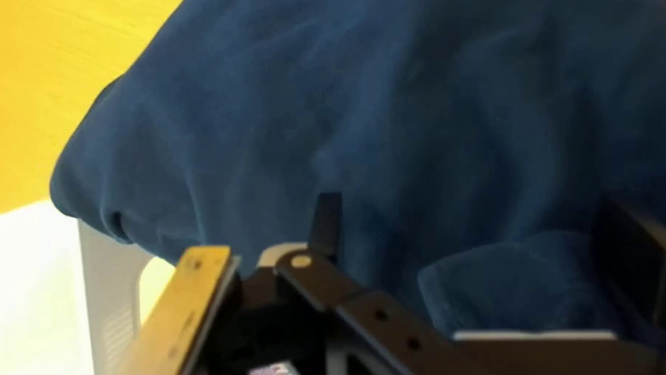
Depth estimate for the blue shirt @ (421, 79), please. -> About 0.182 meters.
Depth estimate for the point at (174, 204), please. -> About 0.219 meters.
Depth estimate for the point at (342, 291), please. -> About 0.105 meters.
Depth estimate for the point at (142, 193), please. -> About 0.224 meters.
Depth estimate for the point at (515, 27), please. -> About 0.185 meters.
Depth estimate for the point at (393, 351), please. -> About 0.085 meters.
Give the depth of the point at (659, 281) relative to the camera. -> About 0.121 meters from the camera.
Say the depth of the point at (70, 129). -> Around 0.515 meters.
